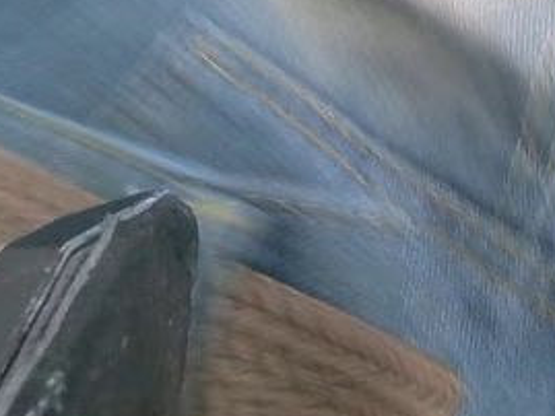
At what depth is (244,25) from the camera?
0.18m

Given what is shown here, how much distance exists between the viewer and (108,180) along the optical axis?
167 millimetres

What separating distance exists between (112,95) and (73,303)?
0.362ft

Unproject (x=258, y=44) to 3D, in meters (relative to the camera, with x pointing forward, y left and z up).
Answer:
(0.179, 0.004, 0.037)

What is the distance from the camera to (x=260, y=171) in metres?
0.16

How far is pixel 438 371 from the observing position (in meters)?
0.14

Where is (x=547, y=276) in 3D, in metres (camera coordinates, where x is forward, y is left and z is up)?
(0.146, -0.051, -0.013)

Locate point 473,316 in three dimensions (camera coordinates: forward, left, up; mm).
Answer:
(145, -36, -20)

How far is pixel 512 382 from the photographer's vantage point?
0.458 ft

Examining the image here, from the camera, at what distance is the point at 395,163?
0.16 m

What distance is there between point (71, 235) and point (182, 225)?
21 millimetres

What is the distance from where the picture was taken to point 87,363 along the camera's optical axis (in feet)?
0.24

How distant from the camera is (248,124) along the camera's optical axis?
0.17 metres

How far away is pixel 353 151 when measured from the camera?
0.16 m
